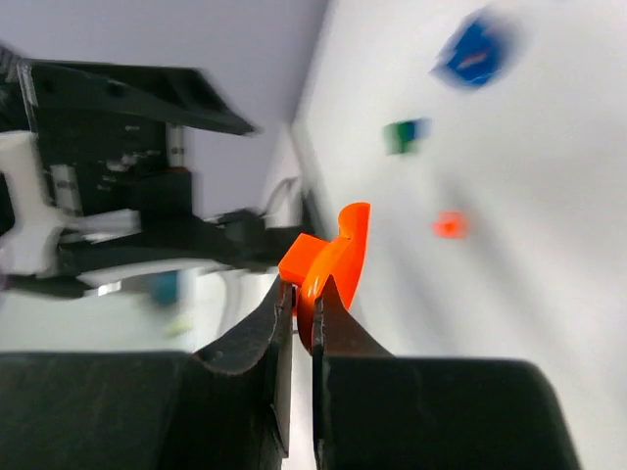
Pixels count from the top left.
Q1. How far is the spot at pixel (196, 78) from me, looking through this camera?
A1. 24.0 centimetres

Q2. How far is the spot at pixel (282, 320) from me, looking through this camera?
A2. 9.6 centimetres

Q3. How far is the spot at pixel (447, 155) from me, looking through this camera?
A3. 32.0 centimetres

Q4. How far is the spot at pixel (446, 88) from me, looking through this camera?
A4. 32.2 centimetres

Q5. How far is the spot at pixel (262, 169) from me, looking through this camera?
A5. 86.6 centimetres

